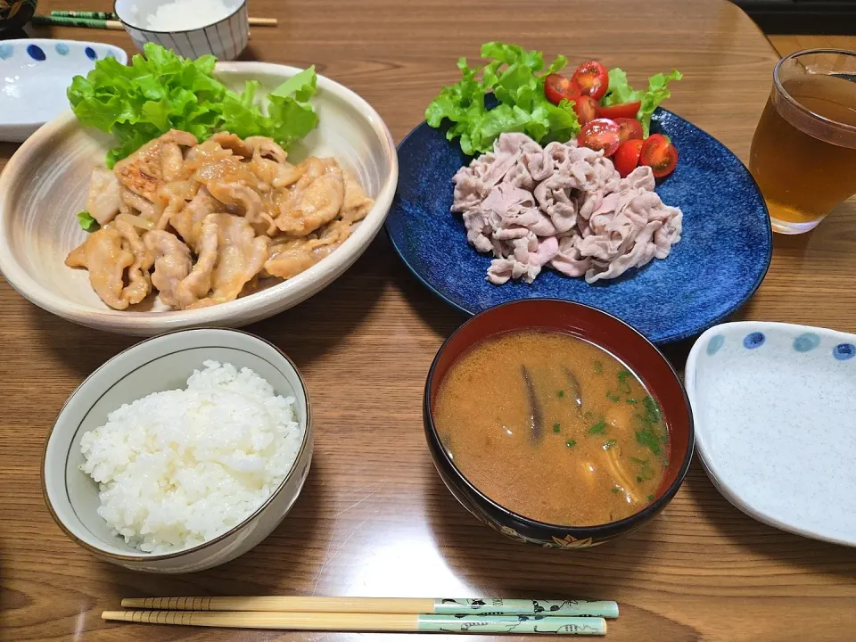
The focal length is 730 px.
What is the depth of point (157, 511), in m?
0.289
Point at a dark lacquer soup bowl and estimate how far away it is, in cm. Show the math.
Position in the image: (613, 344)
Opposite edges: (455, 333), (674, 494)
Apparent span = √((674 - 455)² + (494 - 333)²) = 272 px
Actual span ≈ 11.6 cm
Distance = focal length · actual span / apparent span = 730 · 11.6 / 272 = 31.1 cm
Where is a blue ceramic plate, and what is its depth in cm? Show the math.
Position in the image: (629, 297)
Opposite edges: (386, 225), (771, 249)
Apparent span = √((771 - 386)² + (249 - 225)²) = 386 px
Actual span ≈ 22.6 cm
Distance = focal length · actual span / apparent span = 730 · 22.6 / 386 = 42.7 cm
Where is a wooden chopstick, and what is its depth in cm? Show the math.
Position in the image: (365, 621)
Opposite edges: (101, 614), (604, 625)
Apparent span = √((604 - 101)² + (625 - 614)²) = 503 px
Actual span ≈ 20.5 cm
Distance = focal length · actual span / apparent span = 730 · 20.5 / 503 = 29.8 cm
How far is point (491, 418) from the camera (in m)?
0.315
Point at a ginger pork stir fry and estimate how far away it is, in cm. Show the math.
Position in the image: (212, 218)
Opposite edges: (68, 256), (365, 194)
Apparent span = √((365 - 68)² + (256 - 194)²) = 303 px
Actual span ≈ 17.5 cm
Distance = focal length · actual span / apparent span = 730 · 17.5 / 303 = 42.2 cm
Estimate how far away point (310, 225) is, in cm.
41.9
